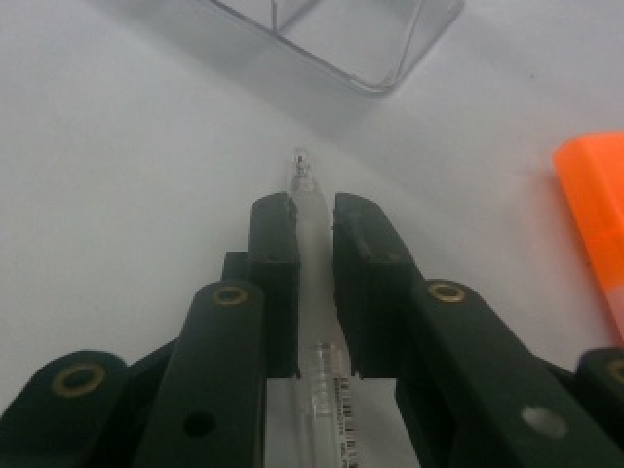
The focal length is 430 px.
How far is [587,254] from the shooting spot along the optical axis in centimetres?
11.9

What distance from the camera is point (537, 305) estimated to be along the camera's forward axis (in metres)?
0.112

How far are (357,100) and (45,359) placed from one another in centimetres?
11.2

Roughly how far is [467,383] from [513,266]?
70 millimetres

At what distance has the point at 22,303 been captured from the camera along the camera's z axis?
0.100m

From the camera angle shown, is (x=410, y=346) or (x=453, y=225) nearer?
(x=410, y=346)

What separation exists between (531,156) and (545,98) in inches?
0.95

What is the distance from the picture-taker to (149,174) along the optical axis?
0.386 feet

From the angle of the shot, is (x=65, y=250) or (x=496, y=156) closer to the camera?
(x=65, y=250)

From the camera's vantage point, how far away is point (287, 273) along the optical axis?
0.254 ft

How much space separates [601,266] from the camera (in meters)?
0.107

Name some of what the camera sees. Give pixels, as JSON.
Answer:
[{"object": "clear pen", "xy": [311, 209]}]

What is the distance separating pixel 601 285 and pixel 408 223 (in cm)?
4.8

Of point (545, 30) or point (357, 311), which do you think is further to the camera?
point (545, 30)

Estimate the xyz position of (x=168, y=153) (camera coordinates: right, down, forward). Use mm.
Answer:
(-42, -24, 121)

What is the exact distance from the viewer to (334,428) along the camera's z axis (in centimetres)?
8.7

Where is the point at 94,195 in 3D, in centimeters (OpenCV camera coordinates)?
(-6.0, -1.1, 11.4)

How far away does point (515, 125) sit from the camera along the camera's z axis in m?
0.135
